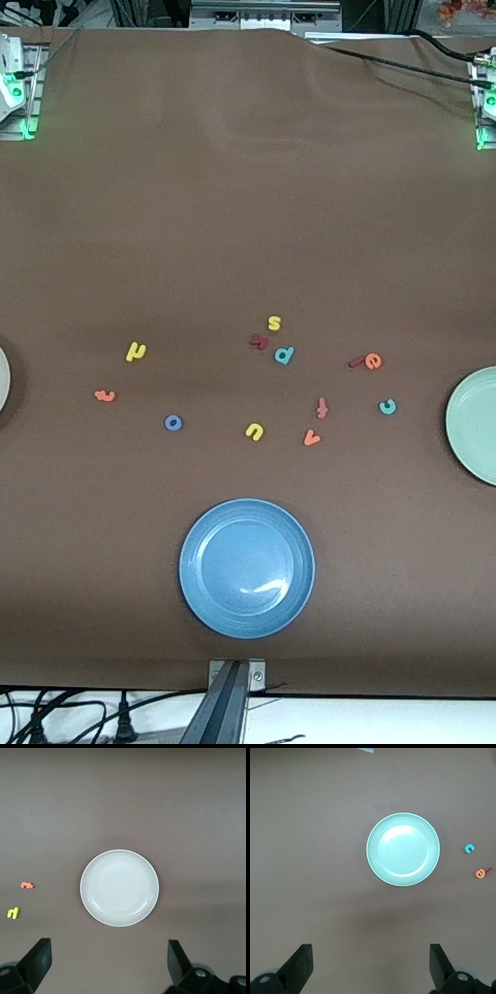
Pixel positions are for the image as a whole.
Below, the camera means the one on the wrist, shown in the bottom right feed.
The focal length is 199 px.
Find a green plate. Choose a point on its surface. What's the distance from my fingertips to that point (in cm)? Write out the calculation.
Where the fingertips would meet: pixel (371, 948), depth ≈ 16.4 cm
Green plate: pixel (403, 849), depth ≈ 54.8 cm
Forward = object depth − fingertip depth = 54.8 − 16.4 = 38.4 cm
Right of the fingertips ≈ 6.3 cm
Down from the fingertips ≈ -12.7 cm
Total distance = √(forward² + right² + down²) = √(38.4² + 6.3² + (-12.7)²) = 40.9 cm
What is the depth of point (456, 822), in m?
0.546
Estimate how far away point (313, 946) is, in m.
0.598
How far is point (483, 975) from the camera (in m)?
0.606
